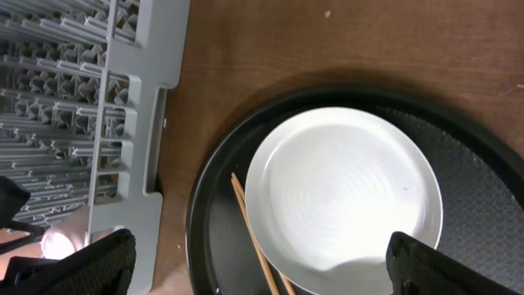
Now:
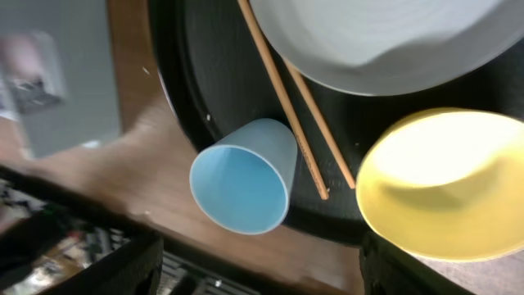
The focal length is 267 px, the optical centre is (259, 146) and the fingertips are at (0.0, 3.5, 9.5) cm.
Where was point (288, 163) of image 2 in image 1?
out of view
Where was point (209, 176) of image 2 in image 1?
out of view
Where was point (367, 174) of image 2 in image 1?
out of view
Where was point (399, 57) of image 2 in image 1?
[347, 272]
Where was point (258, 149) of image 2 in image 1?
out of view
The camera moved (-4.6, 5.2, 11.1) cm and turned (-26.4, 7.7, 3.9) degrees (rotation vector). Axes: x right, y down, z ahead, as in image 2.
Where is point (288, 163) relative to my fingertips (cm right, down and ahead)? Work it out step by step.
In image 1: out of view, so can't triangulate
Estimated depth ≈ 21.1 cm
Right of the camera = (x - centre x) * depth / focal length = (288 - 259) * 21.1 / 267 = 2.3 cm
Down from the camera = (y - centre y) * depth / focal length = (163 - 146) * 21.1 / 267 = 1.3 cm
Offset = (right, down, depth) - fingertips = (2.3, 1.3, 21.1) - (0.0, 3.5, 9.5) = (2.3, -2.2, 11.6) cm
Would closing now pinch that exact spot? no
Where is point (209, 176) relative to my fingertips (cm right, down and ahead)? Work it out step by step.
In image 1: out of view, so can't triangulate
Estimated depth ≈ 21.1 cm
Right of the camera = (x - centre x) * depth / focal length = (209 - 259) * 21.1 / 267 = -4.0 cm
Down from the camera = (y - centre y) * depth / focal length = (176 - 146) * 21.1 / 267 = 2.4 cm
Offset = (right, down, depth) - fingertips = (-4.0, 2.4, 21.1) - (0.0, 3.5, 9.5) = (-4.0, -1.1, 11.6) cm
Would closing now pinch that exact spot? no
